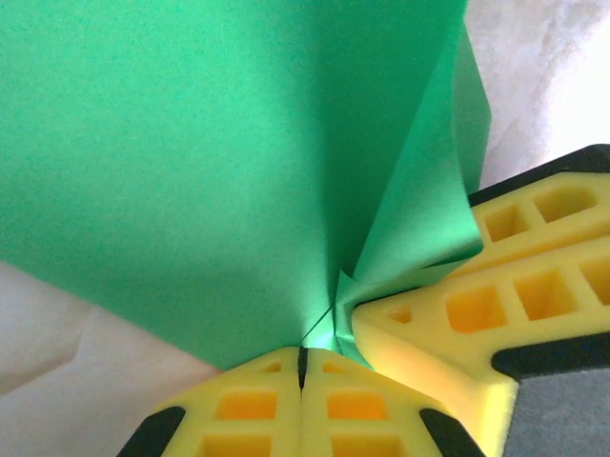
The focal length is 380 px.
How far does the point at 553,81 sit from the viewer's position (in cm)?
12.4

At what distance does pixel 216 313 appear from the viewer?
7.4 cm

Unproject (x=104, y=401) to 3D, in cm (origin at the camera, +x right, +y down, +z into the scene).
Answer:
(-3.5, 3.0, 6.7)

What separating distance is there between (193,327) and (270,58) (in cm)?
5.0

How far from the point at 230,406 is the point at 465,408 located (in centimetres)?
4.3

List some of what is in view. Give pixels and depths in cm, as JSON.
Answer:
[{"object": "green paper", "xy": [211, 162], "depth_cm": 6.2}]

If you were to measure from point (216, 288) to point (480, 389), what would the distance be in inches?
1.92

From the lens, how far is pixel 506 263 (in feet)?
0.245

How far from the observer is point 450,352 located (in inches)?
2.62

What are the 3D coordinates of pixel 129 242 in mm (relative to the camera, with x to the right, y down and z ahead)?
(-27, 2, 59)

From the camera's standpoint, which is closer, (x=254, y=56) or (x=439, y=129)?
(x=254, y=56)

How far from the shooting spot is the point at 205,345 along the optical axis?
0.075 meters

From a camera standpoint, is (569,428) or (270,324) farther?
(270,324)

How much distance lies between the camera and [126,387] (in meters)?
0.068

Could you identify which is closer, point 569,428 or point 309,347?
point 569,428

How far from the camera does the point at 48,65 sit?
0.149ft

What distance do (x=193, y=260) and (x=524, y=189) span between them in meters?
0.076

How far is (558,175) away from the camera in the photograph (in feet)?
0.280
